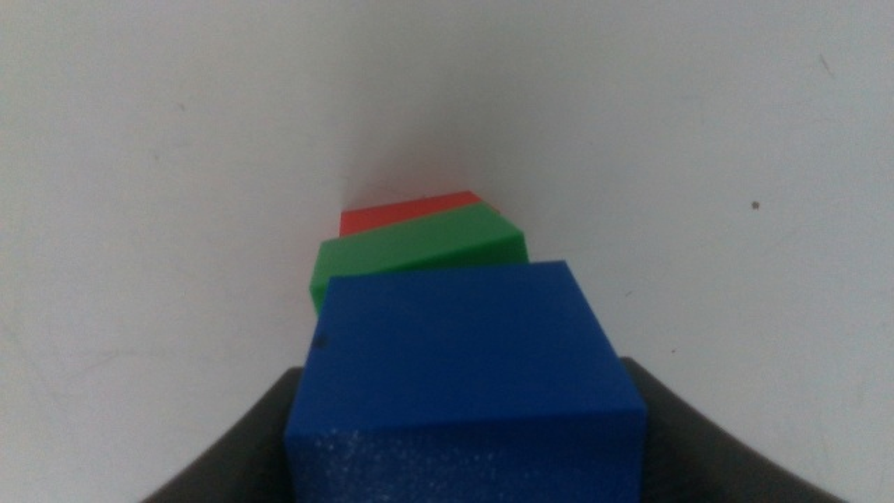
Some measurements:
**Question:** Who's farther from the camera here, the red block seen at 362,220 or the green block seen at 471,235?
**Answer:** the red block

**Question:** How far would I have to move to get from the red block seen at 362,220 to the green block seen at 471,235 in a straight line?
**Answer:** 6.4 centimetres

